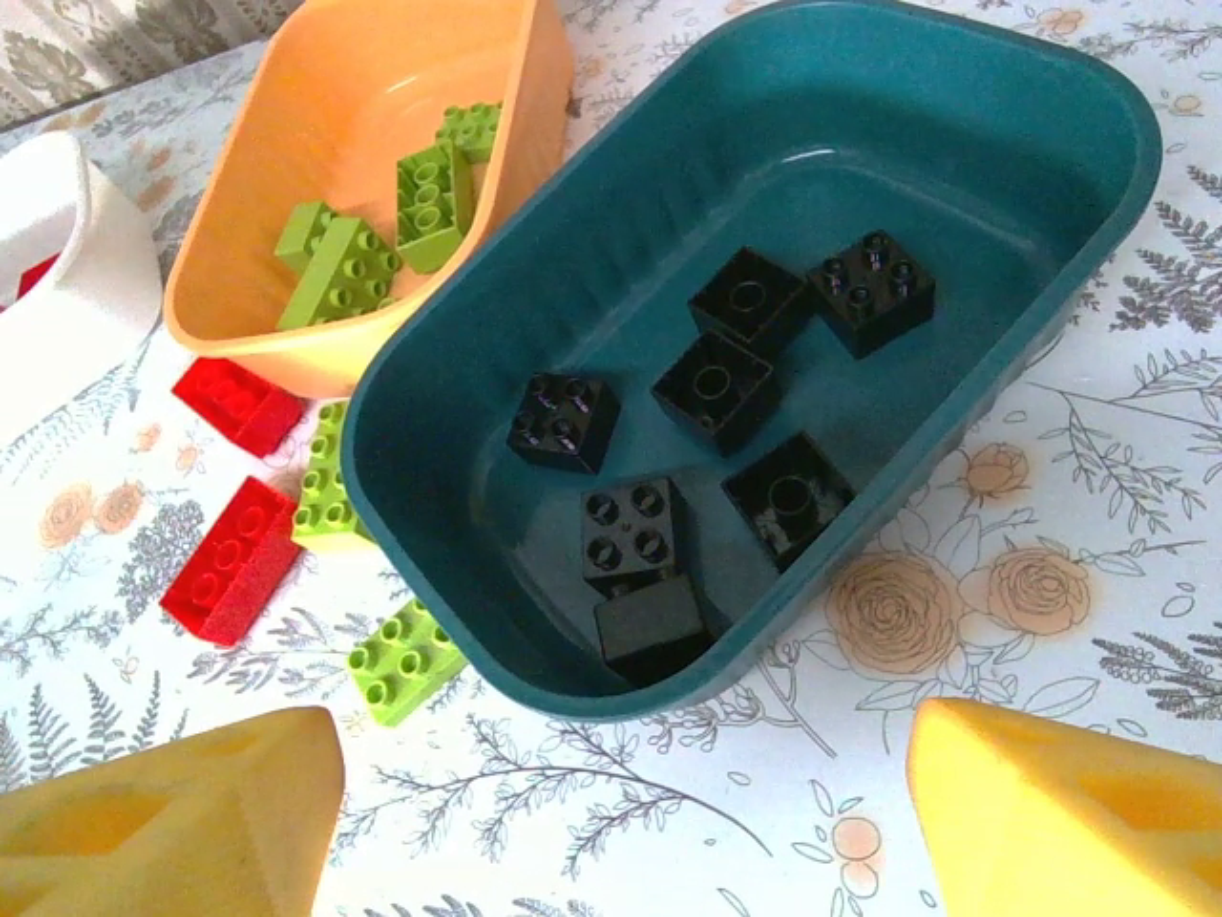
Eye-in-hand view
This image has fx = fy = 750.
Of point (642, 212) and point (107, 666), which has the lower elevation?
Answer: It's point (107, 666).
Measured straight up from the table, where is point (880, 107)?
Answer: Its height is 30mm.
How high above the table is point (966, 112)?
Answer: It's 38mm up.
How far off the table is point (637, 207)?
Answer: Its height is 35mm.
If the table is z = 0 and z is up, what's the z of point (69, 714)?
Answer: It's 0mm up.
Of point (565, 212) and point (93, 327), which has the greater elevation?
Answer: It's point (565, 212).
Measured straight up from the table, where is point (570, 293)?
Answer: It's 28mm up.
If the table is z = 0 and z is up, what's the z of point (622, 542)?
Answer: It's 20mm up.
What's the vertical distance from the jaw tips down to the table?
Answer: I'd estimate 146mm.
